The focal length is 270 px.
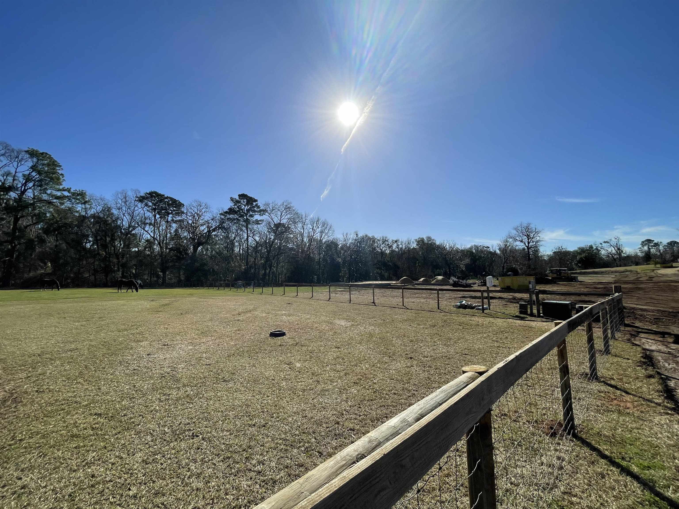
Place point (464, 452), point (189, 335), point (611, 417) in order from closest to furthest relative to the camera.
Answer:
point (464, 452) < point (611, 417) < point (189, 335)

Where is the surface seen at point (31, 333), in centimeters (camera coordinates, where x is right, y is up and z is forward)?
(-890, -229, 786)

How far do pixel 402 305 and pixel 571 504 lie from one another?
12.9 metres

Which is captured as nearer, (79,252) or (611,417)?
(611,417)

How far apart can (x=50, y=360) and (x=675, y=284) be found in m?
39.6

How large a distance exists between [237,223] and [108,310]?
39.3m

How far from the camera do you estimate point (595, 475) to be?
8.23 ft

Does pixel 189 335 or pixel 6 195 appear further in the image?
pixel 6 195

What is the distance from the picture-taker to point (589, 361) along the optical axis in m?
4.42

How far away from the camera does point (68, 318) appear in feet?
34.5

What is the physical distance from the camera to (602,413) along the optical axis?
3.53 meters

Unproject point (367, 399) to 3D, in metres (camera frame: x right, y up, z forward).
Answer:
(0.42, -2.14, 4.02)

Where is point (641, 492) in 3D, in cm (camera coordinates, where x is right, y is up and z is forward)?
(256, -201, 230)

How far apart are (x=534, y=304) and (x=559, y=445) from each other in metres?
13.4

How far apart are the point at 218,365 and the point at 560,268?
54987mm

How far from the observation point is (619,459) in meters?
2.70

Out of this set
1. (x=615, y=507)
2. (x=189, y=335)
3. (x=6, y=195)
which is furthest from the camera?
(x=6, y=195)

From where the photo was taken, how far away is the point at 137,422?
11.2ft

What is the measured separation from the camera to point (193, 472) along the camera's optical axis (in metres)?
2.58

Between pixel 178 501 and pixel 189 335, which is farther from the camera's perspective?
pixel 189 335

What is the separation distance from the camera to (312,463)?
2.66m

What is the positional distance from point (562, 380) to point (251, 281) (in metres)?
48.7

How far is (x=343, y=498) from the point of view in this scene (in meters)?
0.73
